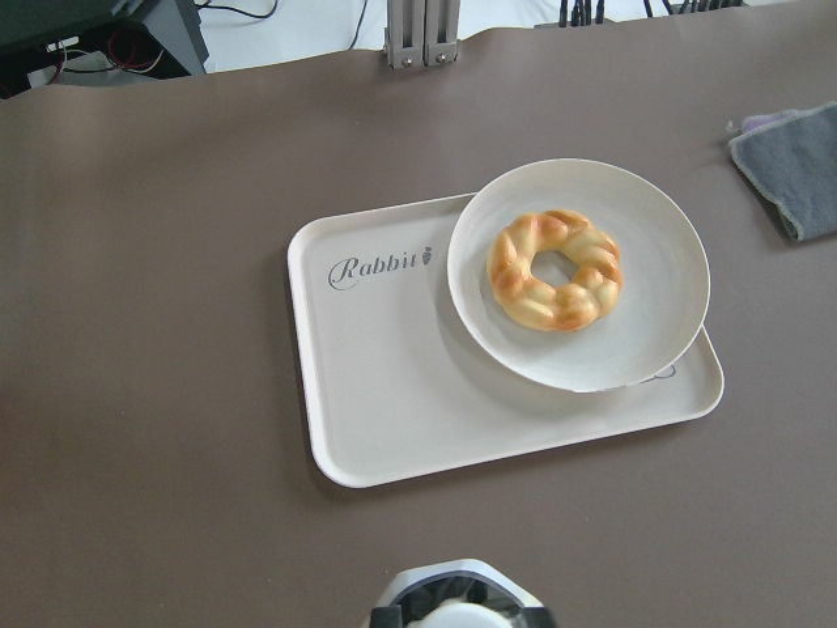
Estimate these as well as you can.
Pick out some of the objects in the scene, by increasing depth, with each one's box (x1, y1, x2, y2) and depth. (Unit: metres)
- white rectangular tray: [288, 195, 723, 488]; 0.454 m
- braided bread ring: [487, 209, 624, 331]; 0.454 m
- white round plate: [447, 160, 710, 392]; 0.472 m
- gray cloth: [730, 102, 837, 241]; 0.544 m

